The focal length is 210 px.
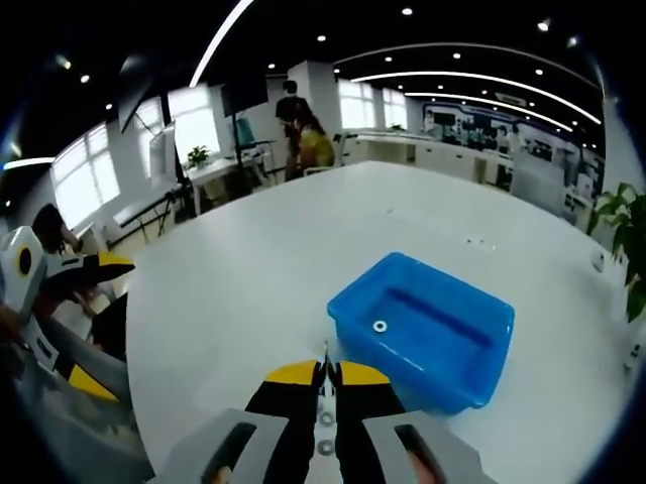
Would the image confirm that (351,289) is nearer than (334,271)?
Yes

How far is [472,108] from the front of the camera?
330.3cm

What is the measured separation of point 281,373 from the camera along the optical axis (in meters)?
0.083

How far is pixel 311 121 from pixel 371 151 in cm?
142.8

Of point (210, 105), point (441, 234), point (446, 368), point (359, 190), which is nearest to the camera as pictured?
point (446, 368)

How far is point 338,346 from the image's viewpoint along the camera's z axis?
0.700 feet

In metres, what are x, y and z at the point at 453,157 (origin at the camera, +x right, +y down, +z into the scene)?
(1.475, -1.143, 1.942)

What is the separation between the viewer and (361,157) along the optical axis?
3.003 metres

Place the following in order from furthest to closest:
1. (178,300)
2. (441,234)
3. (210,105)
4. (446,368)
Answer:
1. (210,105)
2. (441,234)
3. (178,300)
4. (446,368)

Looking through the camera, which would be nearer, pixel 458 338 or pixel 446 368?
pixel 446 368

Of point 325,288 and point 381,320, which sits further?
point 325,288

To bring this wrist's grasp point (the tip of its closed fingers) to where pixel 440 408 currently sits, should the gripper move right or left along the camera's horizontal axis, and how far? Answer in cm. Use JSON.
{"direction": "right", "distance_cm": 10.1}

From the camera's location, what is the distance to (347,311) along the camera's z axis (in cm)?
21.6

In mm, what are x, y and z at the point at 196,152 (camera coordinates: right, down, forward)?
(-1809, -1458, 2322)

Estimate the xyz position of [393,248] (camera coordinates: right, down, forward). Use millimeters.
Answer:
(117, -14, 357)

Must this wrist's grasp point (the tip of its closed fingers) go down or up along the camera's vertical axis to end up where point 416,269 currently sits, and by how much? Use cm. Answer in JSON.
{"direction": "up", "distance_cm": 4.7}

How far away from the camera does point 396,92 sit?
4.659 metres

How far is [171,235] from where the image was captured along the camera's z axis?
1.706 ft

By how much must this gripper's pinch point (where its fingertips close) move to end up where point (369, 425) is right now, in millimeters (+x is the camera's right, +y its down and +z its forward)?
(9, -12, -77)

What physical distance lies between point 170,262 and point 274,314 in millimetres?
322

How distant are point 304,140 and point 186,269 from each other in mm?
1821

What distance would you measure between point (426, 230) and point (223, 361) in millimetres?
415

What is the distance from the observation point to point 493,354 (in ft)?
0.518

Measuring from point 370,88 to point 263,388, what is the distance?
258.90 inches

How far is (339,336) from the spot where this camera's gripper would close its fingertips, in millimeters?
90

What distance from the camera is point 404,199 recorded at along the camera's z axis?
549mm

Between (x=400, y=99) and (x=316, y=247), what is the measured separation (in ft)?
22.391
